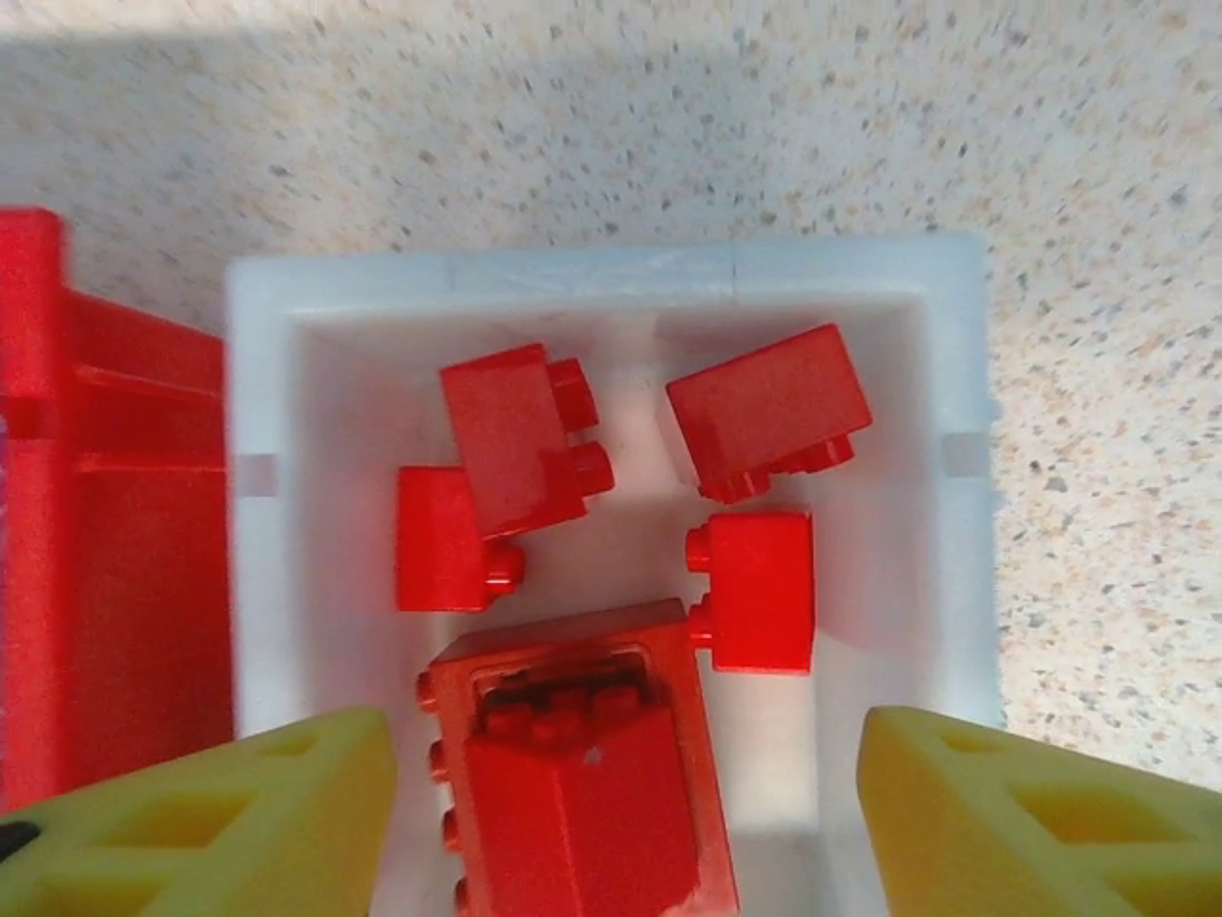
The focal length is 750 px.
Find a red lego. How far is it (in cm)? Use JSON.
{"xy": [778, 409], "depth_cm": 12.9}
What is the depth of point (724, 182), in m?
0.196
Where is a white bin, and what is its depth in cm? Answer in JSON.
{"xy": [340, 342], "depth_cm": 12.8}
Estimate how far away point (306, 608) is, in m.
0.121
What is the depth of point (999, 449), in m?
0.193
